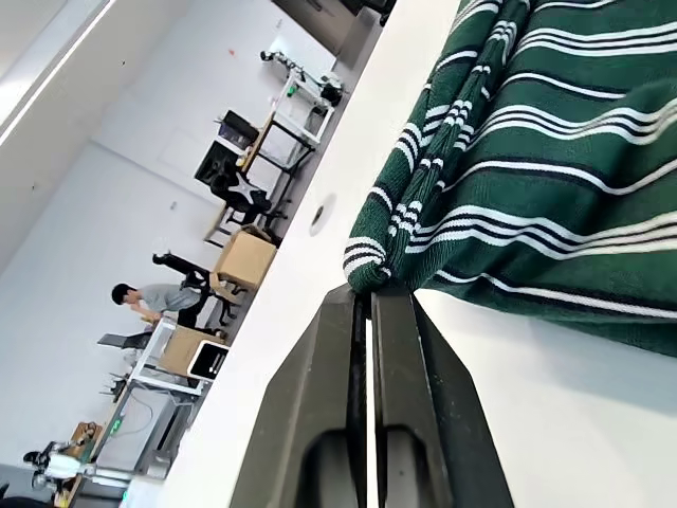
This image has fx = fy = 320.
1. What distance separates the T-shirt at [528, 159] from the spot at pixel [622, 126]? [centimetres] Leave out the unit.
3.2
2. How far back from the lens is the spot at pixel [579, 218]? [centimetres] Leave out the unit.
9.9
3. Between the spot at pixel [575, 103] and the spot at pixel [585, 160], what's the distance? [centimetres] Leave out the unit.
3.1
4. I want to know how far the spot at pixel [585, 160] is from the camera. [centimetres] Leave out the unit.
10.2
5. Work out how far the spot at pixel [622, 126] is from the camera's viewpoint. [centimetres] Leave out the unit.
10.6
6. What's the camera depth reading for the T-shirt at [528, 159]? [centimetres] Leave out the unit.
10.9
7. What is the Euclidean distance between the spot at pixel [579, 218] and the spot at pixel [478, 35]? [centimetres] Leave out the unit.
8.0
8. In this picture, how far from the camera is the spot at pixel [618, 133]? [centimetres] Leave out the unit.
10.5
